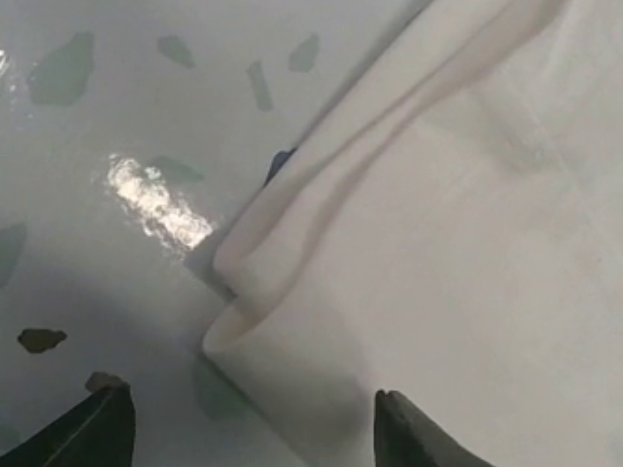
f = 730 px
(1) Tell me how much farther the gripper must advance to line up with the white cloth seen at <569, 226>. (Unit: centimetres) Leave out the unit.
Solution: 6.0
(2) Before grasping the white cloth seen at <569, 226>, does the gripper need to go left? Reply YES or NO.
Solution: NO
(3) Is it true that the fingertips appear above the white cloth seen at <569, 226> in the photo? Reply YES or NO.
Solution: NO
